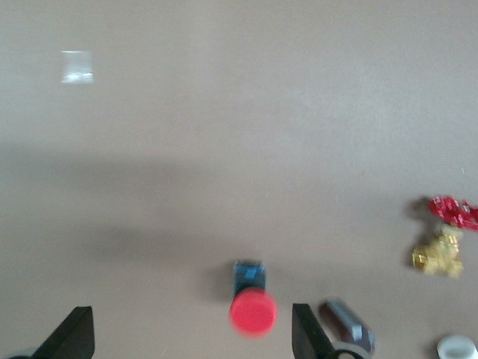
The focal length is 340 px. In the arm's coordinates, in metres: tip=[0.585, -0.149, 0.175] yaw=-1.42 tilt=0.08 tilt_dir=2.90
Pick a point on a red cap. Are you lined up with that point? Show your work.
Red cap: pixel (253, 310)
Spot straight below the gripper: (210, 220)
Error right in the picture ≈ 0.036 m
Error up in the picture ≈ -0.055 m
Picture right, in the arm's axes = (cos(yaw), sin(yaw)) = (cos(-1.42), sin(-1.42)) = (0.150, -0.989)
Picture up, in the arm's axes = (-sin(yaw), cos(yaw)) = (0.989, 0.150)
Move = error right × picture right + error up × picture up = 0.036 × (0.150, -0.989) + (-0.055) × (0.989, 0.150) = (-0.049, -0.044) m
Goal = tip + move = (0.585, -0.149) + (-0.049, -0.044) = (0.536, -0.193) m
Distance to move = √((-0.049)² + (-0.044)²) = 0.066 m
Lined up (within 0.02 m)? 0.066 ≥ 0.02, so no
